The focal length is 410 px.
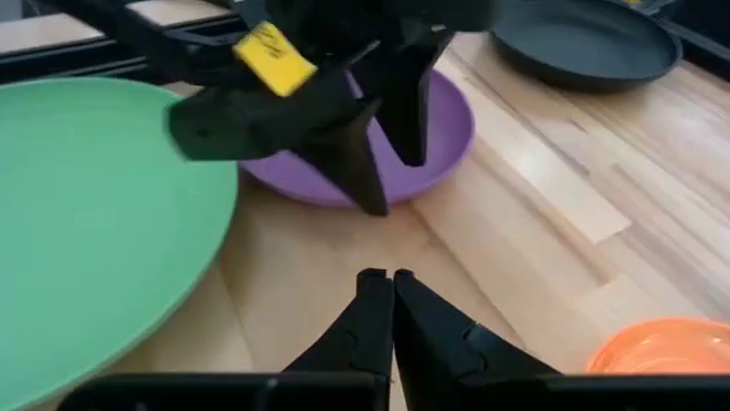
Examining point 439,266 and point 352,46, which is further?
point 439,266

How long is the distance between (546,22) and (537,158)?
0.23 metres

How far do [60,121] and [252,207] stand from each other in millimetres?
165

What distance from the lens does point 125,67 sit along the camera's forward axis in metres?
0.38

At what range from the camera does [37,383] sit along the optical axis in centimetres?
19.3

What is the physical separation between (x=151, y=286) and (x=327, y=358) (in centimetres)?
21.0

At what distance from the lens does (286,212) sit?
0.29 metres

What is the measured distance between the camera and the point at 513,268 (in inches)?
10.66

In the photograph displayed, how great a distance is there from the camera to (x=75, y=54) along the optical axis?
0.38 metres

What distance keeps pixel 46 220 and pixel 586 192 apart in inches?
15.15

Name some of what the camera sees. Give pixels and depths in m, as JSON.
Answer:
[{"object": "wooden table", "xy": [551, 226], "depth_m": 0.296}, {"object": "big light green plate", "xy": [67, 226], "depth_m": 0.264}]

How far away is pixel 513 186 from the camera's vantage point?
1.055ft

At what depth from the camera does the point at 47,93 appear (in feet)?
1.01

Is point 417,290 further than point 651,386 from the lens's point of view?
Yes

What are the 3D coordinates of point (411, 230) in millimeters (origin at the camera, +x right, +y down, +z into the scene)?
(32, 17, 289)

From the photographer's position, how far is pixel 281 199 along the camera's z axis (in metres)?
0.30

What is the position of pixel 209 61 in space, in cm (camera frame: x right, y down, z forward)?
(-14.9, -13.7, 39.7)

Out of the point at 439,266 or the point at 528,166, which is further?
the point at 528,166
